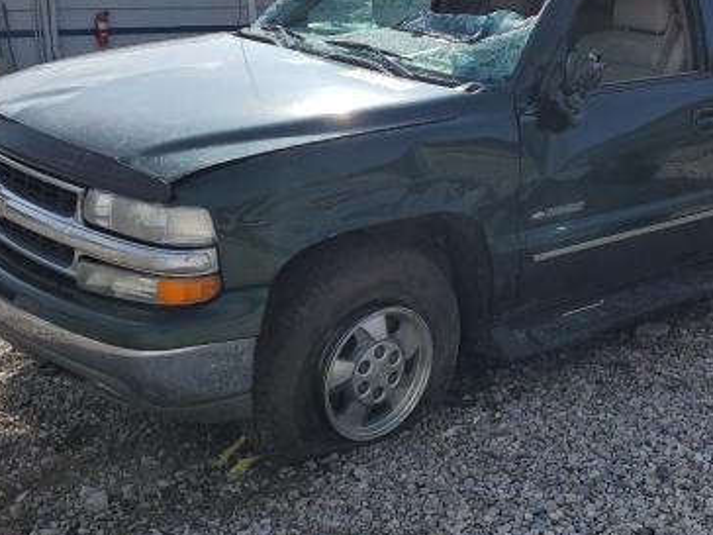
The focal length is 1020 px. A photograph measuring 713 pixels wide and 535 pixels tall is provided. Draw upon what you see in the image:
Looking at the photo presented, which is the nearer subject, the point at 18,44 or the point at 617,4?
the point at 617,4

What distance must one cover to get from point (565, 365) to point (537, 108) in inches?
50.9

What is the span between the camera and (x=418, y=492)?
3525 millimetres

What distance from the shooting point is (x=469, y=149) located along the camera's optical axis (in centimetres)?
362

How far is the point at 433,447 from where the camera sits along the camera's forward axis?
382cm

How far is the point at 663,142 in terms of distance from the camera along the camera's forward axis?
4.22 metres

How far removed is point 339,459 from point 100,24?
14.4m

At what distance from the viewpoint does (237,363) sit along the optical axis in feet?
10.8

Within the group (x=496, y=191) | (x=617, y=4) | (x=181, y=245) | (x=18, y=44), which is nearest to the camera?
(x=181, y=245)

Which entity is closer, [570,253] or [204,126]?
[204,126]

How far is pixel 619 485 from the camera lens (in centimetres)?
352

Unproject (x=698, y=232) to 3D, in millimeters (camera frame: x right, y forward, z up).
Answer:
(1557, 4541, 156)

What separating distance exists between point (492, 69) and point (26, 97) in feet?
5.70

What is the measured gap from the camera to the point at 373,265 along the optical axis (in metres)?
3.53

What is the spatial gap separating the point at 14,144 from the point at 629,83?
2.40 meters

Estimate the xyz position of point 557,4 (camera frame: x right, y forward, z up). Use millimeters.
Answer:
(797, 3960, 1045)

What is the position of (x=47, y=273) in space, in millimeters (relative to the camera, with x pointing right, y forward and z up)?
(-1002, 3481, -14)

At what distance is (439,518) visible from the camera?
3.37 m

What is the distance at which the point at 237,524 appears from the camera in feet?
11.1

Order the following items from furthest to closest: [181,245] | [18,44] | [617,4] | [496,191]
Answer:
1. [18,44]
2. [617,4]
3. [496,191]
4. [181,245]

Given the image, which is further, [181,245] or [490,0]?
[490,0]

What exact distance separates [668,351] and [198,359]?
2395mm

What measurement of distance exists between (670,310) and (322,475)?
91.4 inches
